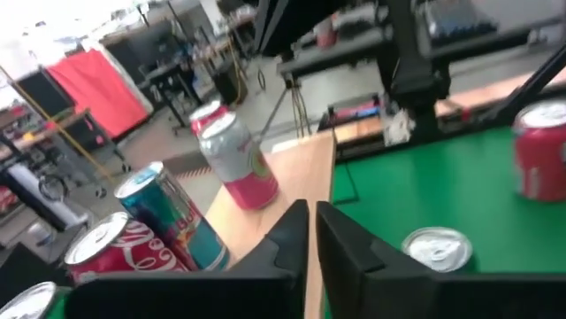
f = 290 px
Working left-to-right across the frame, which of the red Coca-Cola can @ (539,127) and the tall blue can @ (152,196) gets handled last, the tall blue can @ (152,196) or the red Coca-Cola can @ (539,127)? the red Coca-Cola can
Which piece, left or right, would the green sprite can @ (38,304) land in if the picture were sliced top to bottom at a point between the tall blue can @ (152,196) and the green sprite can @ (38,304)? left
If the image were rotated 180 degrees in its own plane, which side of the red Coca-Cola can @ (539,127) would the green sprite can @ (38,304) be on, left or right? right
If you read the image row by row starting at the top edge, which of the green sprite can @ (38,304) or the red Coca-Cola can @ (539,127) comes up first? the red Coca-Cola can
